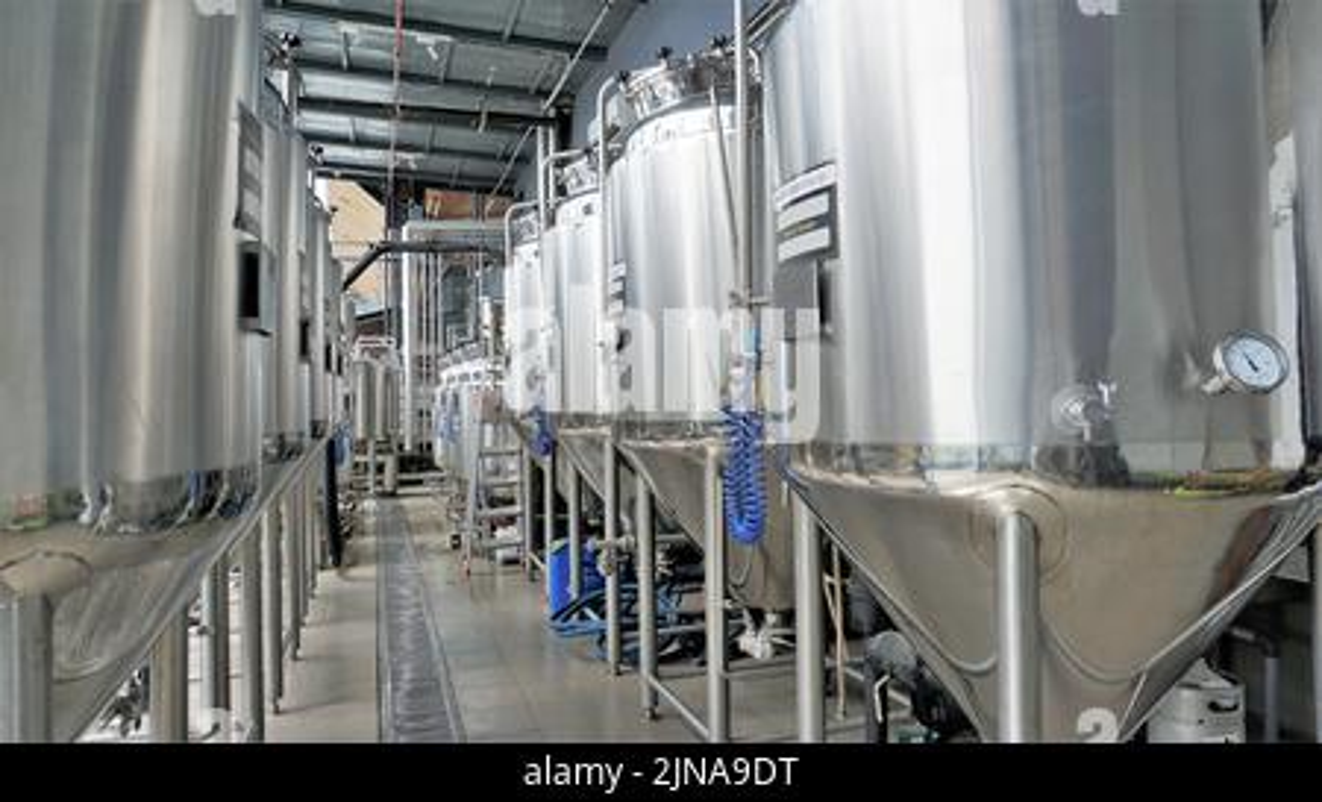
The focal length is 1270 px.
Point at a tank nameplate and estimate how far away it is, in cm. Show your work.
Position in the image: (248, 174)
Edges: (245, 107), (254, 236)
Apparent size = √((254 - 245)² + (236 - 107)²) = 129 px
True size ≈ 37.4 cm
Depth = focal length · true size / apparent size = 1270 · 37.4 / 129 = 368.2 cm
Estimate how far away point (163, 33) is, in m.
3.189
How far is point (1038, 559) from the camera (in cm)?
348.1
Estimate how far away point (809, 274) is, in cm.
402.2
